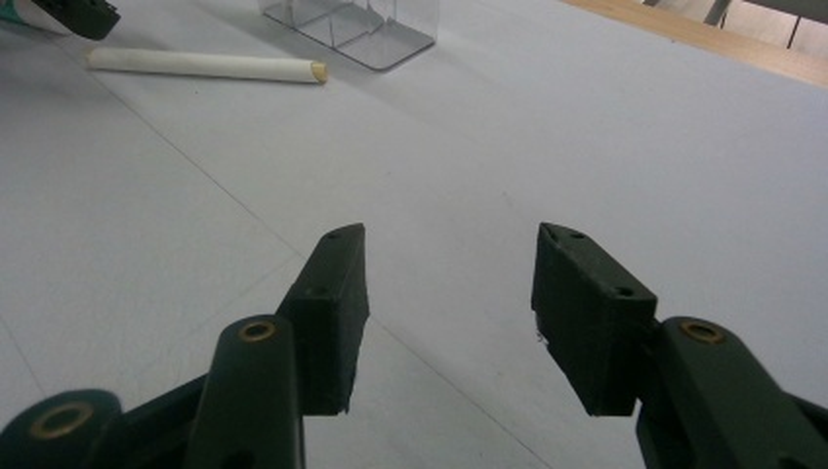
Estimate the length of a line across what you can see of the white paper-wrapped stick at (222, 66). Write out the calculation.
True span ≈ 14.5 cm
Endpoints: (86, 57), (326, 73)
Span in pixels = √((326 - 86)² + (73 - 57)²) = 241 px
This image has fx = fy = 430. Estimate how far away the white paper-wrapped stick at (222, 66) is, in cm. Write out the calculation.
Distance from the camera = focal length · true span / span in pixels = 430 · 14.5 / 241 = 25.9 cm
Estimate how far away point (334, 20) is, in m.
0.260
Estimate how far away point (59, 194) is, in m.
0.195
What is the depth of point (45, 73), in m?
0.257
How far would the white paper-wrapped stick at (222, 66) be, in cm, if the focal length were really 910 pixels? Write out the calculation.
Distance from the camera = focal length · true span / span in pixels = 910 · 14.5 / 241 = 54.8 cm
